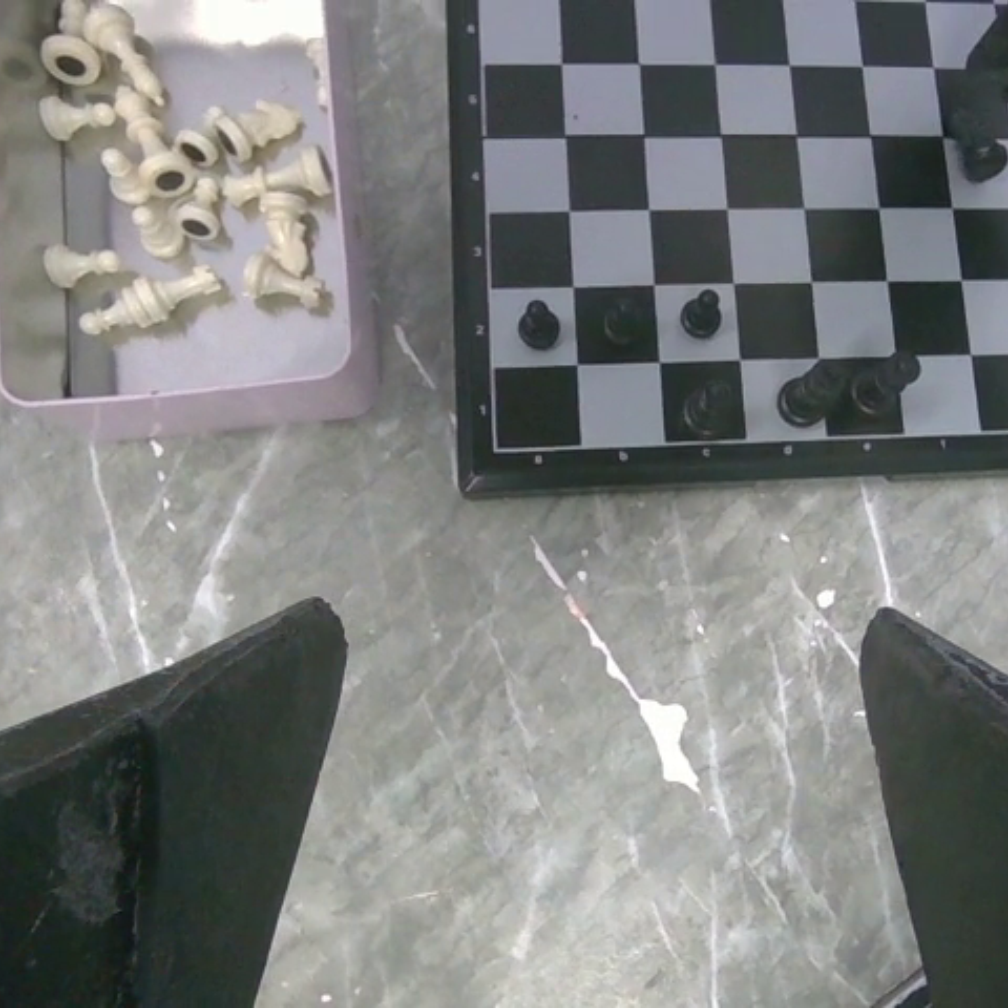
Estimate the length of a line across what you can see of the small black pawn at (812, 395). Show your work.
Actual size ≈ 2.6 cm
Endpoints: (782, 414), (843, 377)
Apparent size = √((843 - 782)² + (414 - 377)²) = 71 px
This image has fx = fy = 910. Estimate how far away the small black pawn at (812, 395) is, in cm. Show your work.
Depth = focal length × actual size / apparent size = 910 × 2.6 / 71 = 33.3 cm
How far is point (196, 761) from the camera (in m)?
0.099
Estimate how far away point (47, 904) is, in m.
0.075
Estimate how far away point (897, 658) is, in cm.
12.8
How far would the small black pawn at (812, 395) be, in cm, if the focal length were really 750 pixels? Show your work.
Depth = focal length × actual size / apparent size = 750 × 2.6 / 71 = 27.5 cm
